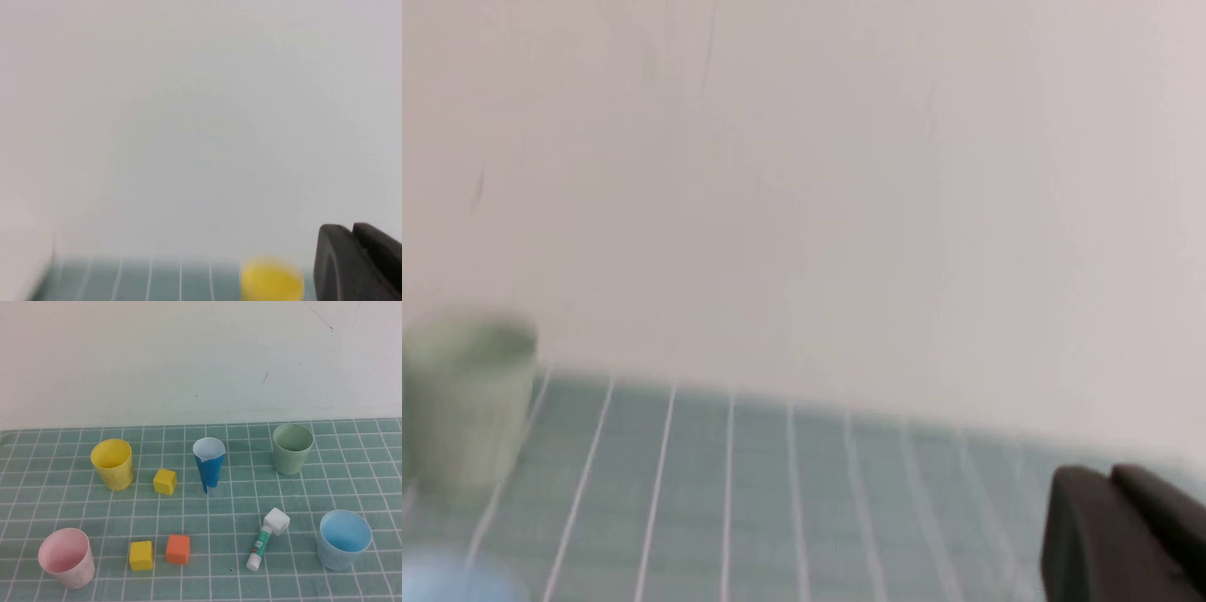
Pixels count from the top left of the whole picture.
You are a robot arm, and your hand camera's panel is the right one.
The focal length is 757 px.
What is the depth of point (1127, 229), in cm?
63.3
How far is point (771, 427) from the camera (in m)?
0.630
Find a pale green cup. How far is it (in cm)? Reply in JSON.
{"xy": [468, 394], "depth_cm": 44.0}
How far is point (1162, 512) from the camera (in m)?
0.095
